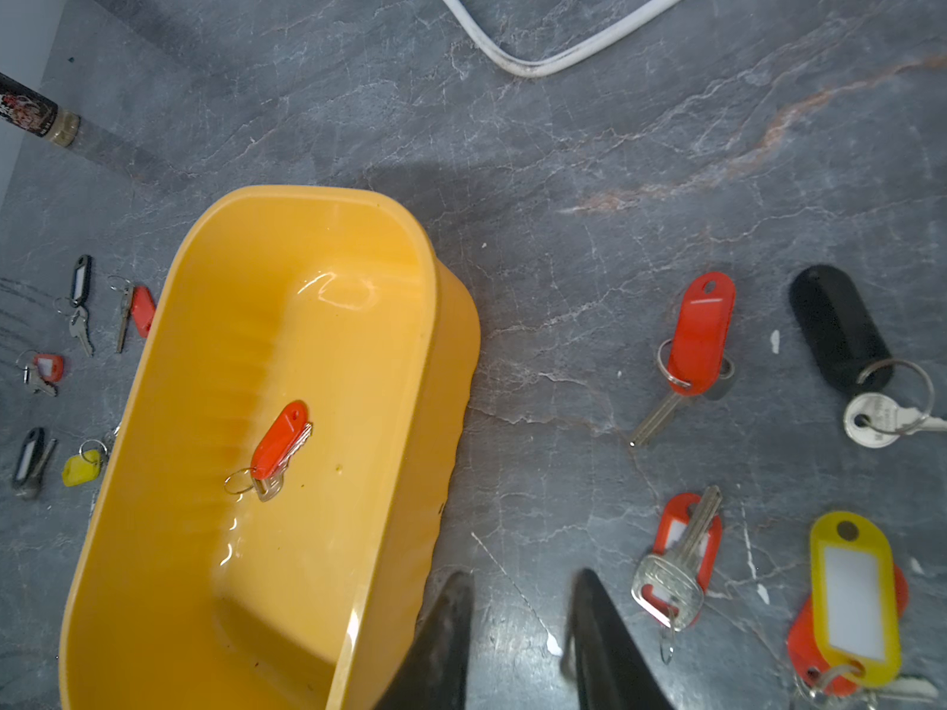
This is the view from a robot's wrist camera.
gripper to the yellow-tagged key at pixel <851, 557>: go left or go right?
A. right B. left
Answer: A. right
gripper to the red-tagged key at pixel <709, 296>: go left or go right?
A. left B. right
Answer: B. right
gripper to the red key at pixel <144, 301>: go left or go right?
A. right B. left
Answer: B. left
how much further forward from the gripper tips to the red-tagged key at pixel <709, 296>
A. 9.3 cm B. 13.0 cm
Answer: A. 9.3 cm
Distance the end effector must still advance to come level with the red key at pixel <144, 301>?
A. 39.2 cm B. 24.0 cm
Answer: B. 24.0 cm
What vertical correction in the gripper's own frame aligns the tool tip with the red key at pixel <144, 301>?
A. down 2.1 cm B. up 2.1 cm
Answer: A. down 2.1 cm
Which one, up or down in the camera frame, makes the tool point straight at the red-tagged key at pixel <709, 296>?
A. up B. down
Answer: A. up
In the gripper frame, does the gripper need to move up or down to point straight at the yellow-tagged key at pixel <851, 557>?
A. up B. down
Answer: B. down
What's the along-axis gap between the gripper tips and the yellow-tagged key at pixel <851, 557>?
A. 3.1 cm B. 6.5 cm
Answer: A. 3.1 cm
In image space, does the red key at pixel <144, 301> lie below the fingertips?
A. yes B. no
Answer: B. no
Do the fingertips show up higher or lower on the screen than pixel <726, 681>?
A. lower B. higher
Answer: B. higher
